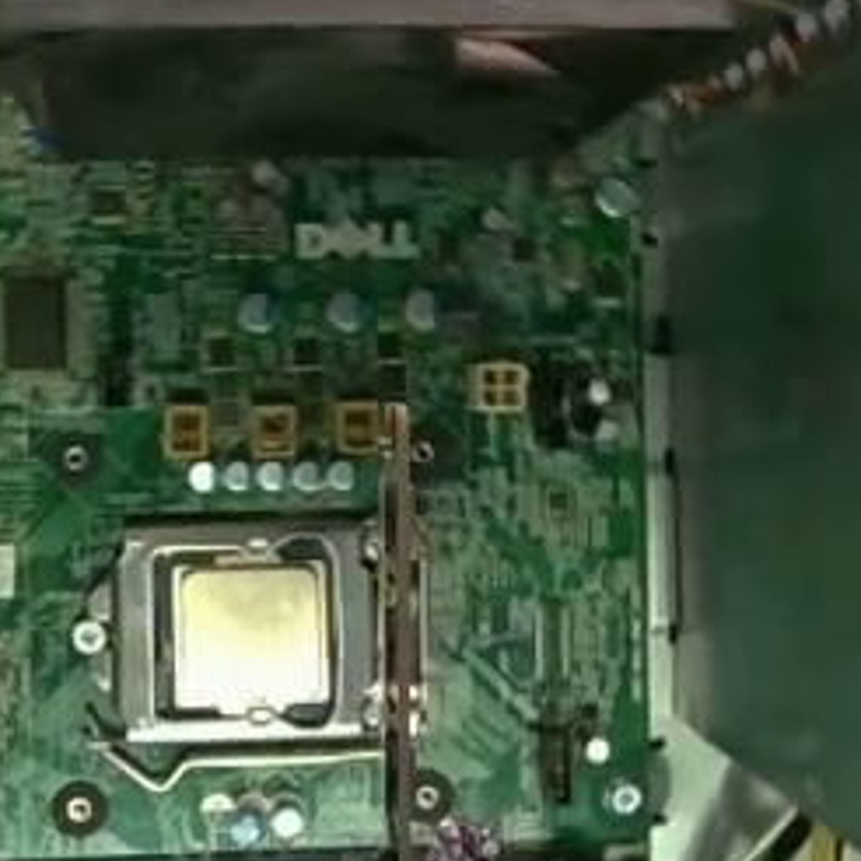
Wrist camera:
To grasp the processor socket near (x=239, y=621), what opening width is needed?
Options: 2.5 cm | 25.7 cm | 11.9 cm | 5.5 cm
5.5 cm
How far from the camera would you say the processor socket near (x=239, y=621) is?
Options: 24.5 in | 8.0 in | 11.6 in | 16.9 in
11.6 in
